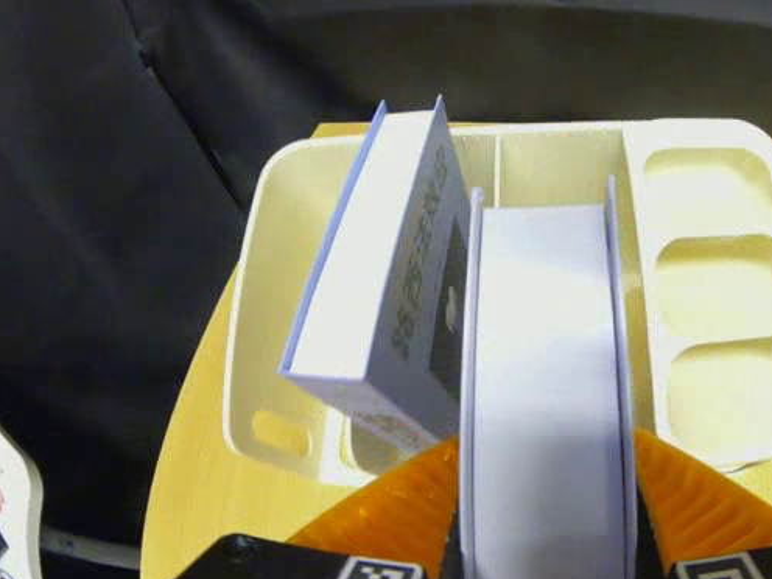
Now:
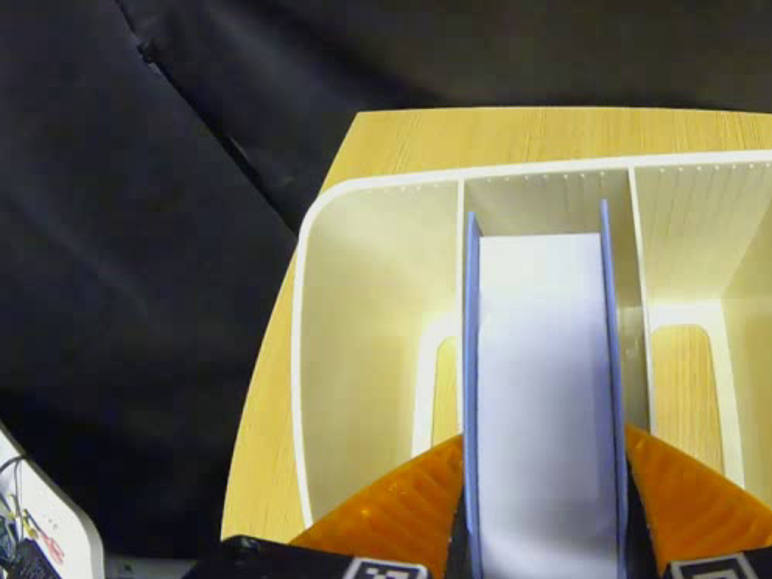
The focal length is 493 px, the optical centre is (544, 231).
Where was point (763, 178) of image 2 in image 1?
[600, 141]
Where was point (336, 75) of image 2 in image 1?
[303, 90]
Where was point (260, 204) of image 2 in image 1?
[228, 205]
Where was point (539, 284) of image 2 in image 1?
[393, 163]
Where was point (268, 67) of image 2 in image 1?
[246, 79]
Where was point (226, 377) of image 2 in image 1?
[179, 367]
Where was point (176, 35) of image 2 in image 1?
[173, 45]
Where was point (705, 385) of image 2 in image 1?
hidden
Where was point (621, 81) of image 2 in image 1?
[536, 100]
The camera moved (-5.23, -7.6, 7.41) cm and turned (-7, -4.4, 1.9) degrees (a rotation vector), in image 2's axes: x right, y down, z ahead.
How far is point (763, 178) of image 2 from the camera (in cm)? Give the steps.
Same point in image 1: (600, 141)
Lens distortion: too large to triangulate
Depth ≈ 22.8 cm
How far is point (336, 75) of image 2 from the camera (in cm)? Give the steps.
Same point in image 1: (303, 90)
Lens distortion: too large to triangulate
Depth ≈ 51.2 cm
